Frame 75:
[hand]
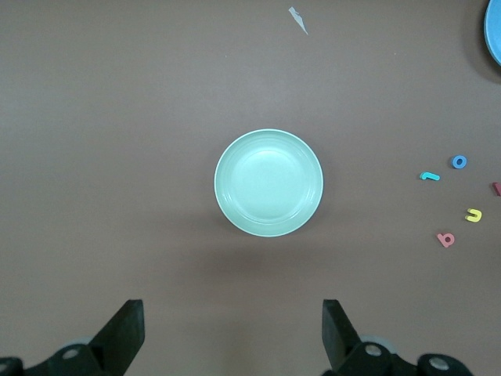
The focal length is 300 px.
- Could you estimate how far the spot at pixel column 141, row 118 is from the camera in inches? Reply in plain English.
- It's about 22.2in away.
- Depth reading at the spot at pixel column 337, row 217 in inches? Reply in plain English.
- I'd estimate 22.9in.
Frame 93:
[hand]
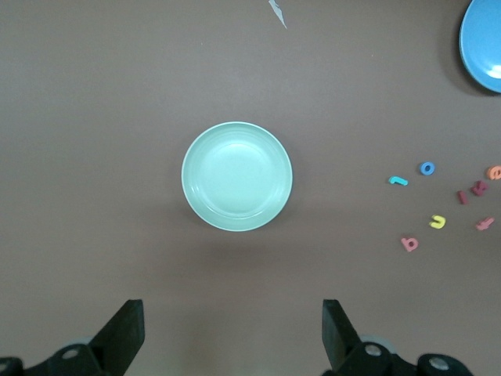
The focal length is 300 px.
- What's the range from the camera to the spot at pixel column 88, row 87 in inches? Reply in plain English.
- I'd say 21.1in.
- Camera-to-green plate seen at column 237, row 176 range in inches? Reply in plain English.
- The depth is 22.1in.
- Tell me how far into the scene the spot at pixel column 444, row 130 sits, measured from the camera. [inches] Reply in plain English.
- Its depth is about 22.0in.
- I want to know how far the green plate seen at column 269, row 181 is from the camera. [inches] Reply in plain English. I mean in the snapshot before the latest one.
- It's roughly 22.5in from the lens.
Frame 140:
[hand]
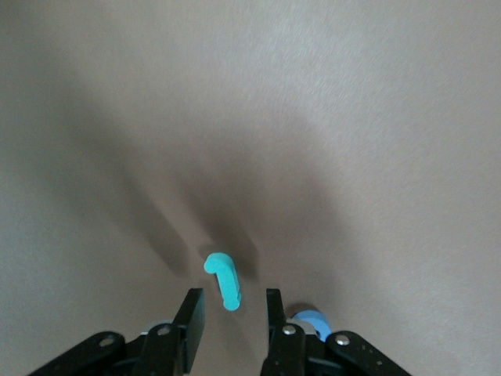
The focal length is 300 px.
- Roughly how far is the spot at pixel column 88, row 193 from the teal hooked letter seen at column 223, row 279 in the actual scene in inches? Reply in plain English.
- About 3.5in.
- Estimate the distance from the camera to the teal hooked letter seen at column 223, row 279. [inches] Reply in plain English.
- I'd estimate 6.5in.
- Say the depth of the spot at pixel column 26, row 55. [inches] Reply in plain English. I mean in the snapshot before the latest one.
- I'd say 20.7in.
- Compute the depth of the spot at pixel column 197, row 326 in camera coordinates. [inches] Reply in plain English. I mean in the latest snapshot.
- 5.8in from the camera.
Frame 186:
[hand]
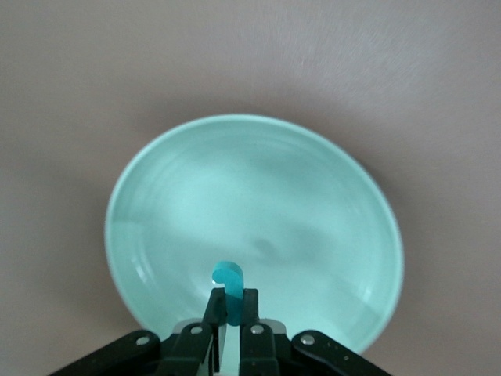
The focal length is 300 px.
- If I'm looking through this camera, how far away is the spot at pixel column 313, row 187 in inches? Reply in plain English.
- That's 7.6in.
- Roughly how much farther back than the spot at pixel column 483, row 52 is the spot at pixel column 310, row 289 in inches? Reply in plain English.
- By about 2.3in.
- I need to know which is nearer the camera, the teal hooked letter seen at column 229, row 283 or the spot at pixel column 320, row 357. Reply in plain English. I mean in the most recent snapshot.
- The spot at pixel column 320, row 357, I think.
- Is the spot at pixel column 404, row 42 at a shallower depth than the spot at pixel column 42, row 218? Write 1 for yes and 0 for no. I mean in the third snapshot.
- 1
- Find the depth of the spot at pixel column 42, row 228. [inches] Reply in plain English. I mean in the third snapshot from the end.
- Its depth is about 22.7in.
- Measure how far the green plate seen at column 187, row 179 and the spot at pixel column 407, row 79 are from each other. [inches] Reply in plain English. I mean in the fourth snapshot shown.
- They're about 5.8in apart.
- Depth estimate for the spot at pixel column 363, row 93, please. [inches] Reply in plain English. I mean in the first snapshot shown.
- I'd estimate 21.5in.
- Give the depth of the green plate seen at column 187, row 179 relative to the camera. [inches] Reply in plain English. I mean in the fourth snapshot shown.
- Depth: 8.2in.
